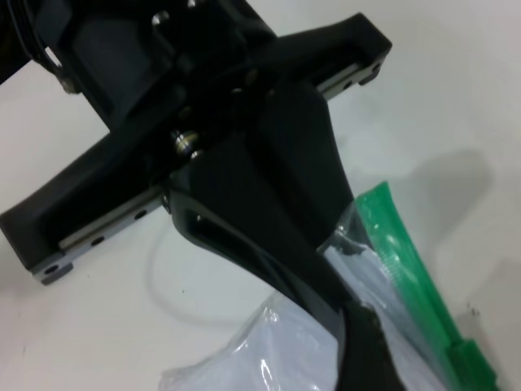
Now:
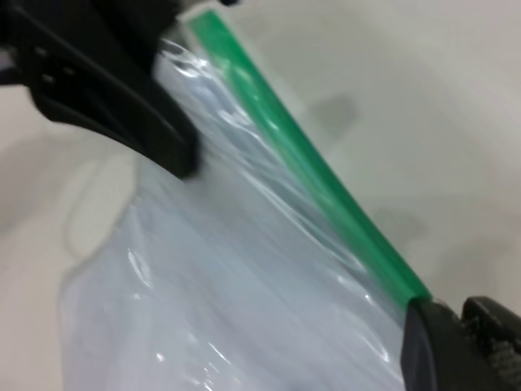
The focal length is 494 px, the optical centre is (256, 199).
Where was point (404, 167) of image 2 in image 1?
out of view
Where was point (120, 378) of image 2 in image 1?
out of view
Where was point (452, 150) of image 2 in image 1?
out of view
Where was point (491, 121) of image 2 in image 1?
out of view
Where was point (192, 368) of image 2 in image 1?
out of view
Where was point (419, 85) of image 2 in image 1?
out of view
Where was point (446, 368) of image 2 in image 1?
on the gripper
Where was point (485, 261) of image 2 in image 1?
out of view
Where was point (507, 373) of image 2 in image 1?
on the gripper
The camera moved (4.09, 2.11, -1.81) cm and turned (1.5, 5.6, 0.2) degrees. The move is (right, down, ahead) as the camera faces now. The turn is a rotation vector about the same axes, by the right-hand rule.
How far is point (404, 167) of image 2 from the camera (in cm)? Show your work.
Same point in image 1: out of view, so can't triangulate
Estimated depth ~ 24.3 cm
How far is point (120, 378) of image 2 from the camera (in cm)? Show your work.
Same point in image 1: out of view, so can't triangulate
Estimated depth ~ 25.9 cm
